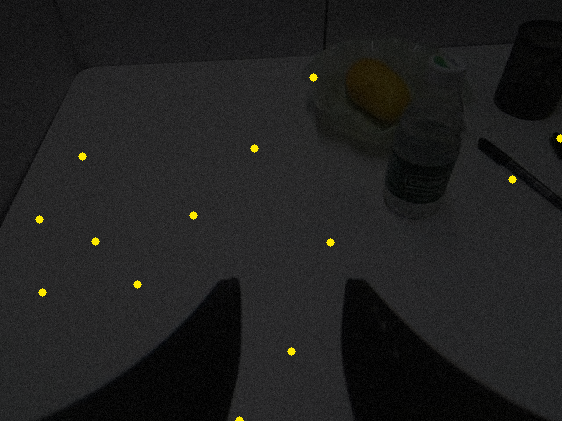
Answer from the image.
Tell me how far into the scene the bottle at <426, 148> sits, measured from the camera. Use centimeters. Relative to the camera, the bottle at <426, 148> sits at a depth of 39.1 centimeters.
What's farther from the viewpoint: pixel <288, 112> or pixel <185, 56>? Between pixel <288, 112> and pixel <185, 56>, the object deeper in the scene is pixel <185, 56>.
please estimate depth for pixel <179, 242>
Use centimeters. Along the camera's viewing axis, pixel <179, 242> is 44.1 centimeters out.
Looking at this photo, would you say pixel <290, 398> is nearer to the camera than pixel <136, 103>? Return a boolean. True
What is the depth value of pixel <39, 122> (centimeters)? The camera sees pixel <39, 122> at a depth of 55.6 centimeters.
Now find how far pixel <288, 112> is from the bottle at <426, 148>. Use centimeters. As the crow flies, the bottle at <426, 148> to pixel <288, 112> is 24.8 centimeters.
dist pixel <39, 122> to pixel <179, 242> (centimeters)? As the crow flies, pixel <39, 122> to pixel <179, 242> is 27.4 centimeters.
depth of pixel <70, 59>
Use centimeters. In this image, the depth of pixel <70, 59> is roughly 65.7 centimeters.
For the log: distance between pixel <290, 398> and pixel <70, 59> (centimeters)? The direct distance between pixel <290, 398> and pixel <70, 59> works out to 58.3 centimeters.
